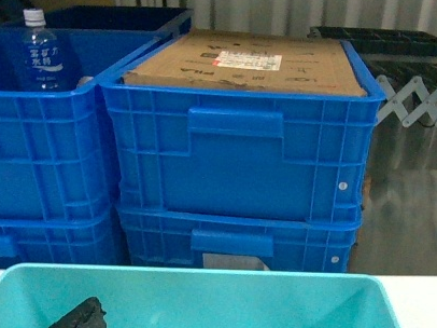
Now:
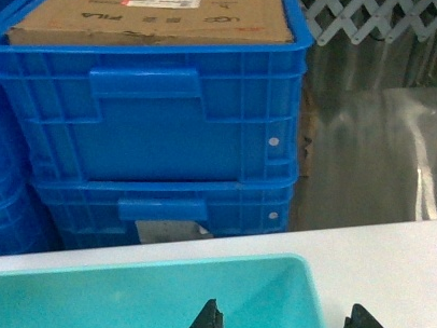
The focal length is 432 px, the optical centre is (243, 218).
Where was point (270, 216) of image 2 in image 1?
[332, 260]
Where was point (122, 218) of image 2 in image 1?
[192, 248]
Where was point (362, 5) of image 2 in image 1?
[413, 92]
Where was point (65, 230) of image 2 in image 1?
[136, 257]
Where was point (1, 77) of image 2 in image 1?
[113, 110]
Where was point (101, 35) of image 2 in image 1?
[200, 82]
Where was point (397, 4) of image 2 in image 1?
out of view
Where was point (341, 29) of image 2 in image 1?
[393, 112]
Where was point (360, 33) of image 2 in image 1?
[410, 117]
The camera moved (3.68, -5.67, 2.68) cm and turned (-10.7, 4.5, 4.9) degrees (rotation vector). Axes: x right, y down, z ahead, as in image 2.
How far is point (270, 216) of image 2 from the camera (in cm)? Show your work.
In image 1: (332, 260)
Lens distortion: small
Without the rotation = (332, 260) rotated by (10.7, -4.5, -4.9) degrees = (297, 173)
Shift in y = 173 − 216 = -43 px
Pixels from centre = 173 − 218 = -45 px
Depth = (focal length × move down − pixels from centre × move ahead) / shift = (432 × (-5.67) − (-45) × 2.68) / (-43) = (-2449.44 − (-120.6)) / (-43) = -2328.84 / (-43) = 54.2 cm
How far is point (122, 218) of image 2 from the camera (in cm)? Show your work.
In image 1: (192, 248)
Lens distortion: small
Without the rotation = (192, 248) rotated by (10.7, -4.5, -4.9) degrees = (156, 173)
Shift in y = 173 − 218 = -45 px
Pixels from centre = 173 − 218 = -45 px
Depth = (focal length × move down − pixels from centre × move ahead) / shift = (432 × (-5.67) − (-45) × 2.68) / (-45) = (-2449.44 − (-120.6)) / (-45) = -2328.84 / (-45) = 51.8 cm
